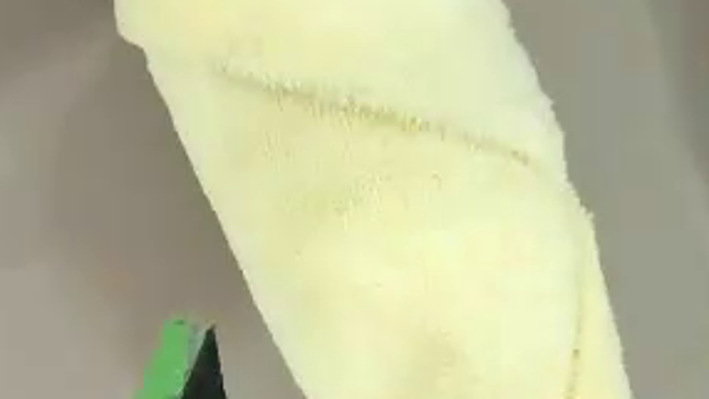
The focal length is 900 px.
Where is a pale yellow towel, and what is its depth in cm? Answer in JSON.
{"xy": [400, 224], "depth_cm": 17.9}
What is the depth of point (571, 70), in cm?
27.0
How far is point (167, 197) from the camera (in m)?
0.228
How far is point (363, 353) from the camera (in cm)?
18.8
